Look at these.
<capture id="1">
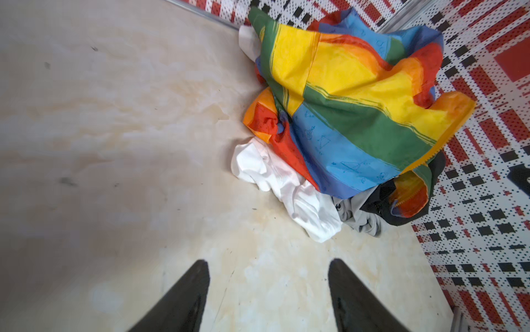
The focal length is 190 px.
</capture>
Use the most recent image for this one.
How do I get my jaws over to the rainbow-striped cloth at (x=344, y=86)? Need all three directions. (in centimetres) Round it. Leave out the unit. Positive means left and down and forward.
[-10, -6, 19]

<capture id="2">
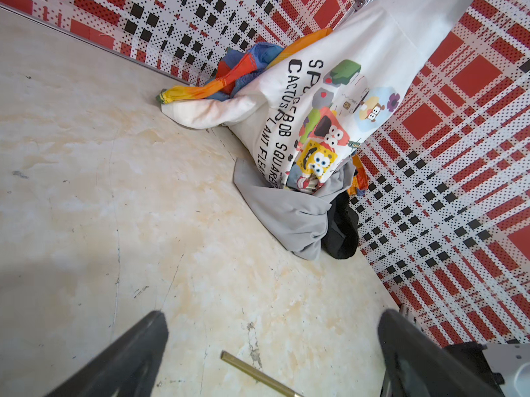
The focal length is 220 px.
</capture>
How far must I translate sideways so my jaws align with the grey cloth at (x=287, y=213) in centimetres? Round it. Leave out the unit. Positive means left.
-3

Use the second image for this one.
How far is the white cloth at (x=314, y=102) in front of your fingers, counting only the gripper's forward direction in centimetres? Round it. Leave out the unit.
36

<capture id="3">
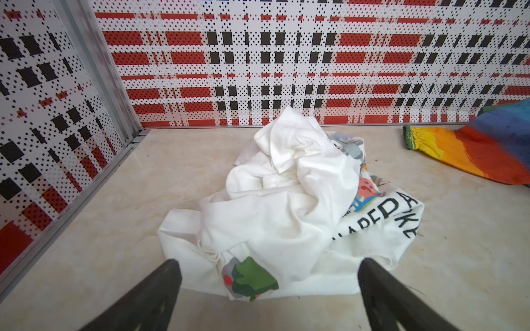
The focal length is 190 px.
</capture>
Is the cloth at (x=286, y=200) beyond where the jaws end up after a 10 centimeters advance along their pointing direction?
no

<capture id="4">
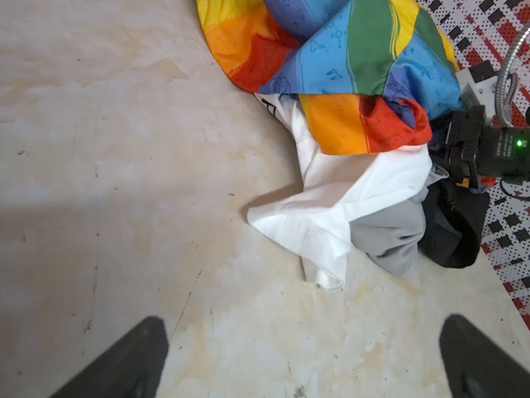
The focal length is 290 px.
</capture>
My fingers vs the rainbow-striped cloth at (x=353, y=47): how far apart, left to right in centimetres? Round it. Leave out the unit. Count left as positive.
-6

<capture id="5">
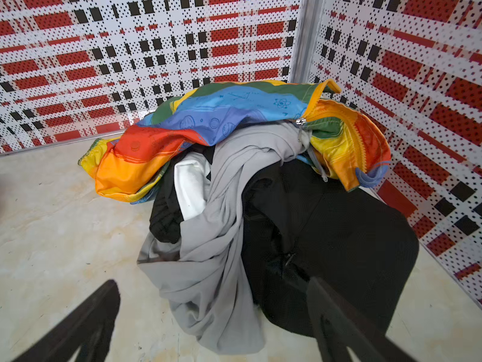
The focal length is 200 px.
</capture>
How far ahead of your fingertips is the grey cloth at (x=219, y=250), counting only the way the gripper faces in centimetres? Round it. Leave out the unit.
10

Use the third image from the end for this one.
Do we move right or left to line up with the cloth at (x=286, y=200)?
right

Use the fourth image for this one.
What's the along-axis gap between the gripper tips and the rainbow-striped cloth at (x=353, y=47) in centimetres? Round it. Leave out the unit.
25

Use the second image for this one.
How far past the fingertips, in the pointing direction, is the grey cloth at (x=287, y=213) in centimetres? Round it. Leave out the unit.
28

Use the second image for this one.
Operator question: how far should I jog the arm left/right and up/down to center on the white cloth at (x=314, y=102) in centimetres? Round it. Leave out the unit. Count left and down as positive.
[-8, -5]

